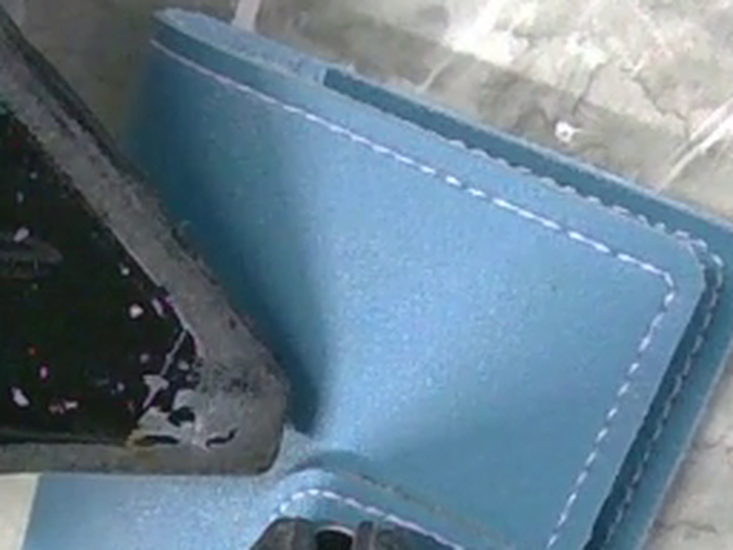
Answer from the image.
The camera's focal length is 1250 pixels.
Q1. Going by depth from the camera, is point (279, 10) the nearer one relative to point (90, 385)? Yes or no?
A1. no

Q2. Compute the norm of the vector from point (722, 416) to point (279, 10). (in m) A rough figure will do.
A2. About 0.07 m apart.

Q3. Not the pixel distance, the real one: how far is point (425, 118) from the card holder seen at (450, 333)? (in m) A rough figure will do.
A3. It's about 0.03 m.

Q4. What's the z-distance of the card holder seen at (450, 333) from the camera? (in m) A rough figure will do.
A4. That's 0.14 m.

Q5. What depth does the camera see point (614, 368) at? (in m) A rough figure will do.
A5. It's roughly 0.14 m from the lens.

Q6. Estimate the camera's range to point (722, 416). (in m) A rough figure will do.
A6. I'd estimate 0.15 m.

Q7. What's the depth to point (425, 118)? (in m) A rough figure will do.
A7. Roughly 0.15 m from the viewpoint.

